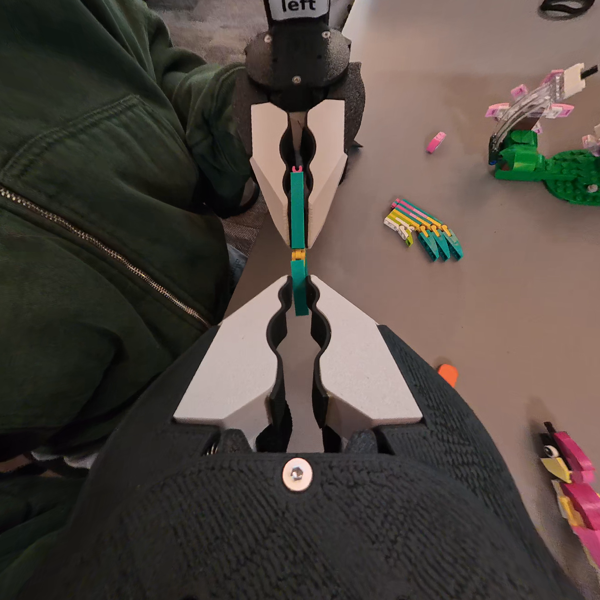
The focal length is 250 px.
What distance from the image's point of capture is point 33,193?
0.546 feet

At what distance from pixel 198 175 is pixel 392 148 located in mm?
230

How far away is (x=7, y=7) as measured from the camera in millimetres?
157

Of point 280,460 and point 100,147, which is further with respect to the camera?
point 100,147

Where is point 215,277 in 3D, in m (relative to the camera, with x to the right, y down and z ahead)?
(-0.100, -0.026, 0.299)

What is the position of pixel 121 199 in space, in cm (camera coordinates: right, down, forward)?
(-14.5, -8.1, 20.4)

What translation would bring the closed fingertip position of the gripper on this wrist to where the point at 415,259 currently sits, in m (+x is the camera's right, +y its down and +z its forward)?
(0.119, -0.028, 0.107)

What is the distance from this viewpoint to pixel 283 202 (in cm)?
15.6

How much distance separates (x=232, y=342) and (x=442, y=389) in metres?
0.067

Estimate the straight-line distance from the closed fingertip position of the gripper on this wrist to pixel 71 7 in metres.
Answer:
0.251

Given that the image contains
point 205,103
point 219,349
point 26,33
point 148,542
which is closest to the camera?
point 148,542

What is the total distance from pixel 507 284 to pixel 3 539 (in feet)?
1.329

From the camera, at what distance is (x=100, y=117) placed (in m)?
0.197

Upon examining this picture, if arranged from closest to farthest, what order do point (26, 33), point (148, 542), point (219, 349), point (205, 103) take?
point (148, 542)
point (219, 349)
point (26, 33)
point (205, 103)

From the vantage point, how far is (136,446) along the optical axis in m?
0.059

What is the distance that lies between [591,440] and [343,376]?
0.266 meters

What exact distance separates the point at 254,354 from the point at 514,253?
28.7 centimetres

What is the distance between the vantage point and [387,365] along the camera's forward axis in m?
0.079

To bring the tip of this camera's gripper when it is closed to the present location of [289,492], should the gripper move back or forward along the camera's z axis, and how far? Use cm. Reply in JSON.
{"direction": "back", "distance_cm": 10.6}

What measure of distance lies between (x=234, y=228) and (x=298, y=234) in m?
1.062

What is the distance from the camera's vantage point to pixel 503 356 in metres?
0.225

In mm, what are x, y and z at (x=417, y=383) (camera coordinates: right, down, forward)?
(34, 24, 73)

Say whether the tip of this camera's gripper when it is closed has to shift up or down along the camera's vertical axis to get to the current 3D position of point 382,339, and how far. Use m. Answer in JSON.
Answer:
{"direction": "down", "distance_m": 0.028}

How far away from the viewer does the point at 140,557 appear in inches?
1.59

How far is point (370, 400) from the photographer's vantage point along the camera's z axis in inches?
2.70

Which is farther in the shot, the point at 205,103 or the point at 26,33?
the point at 205,103
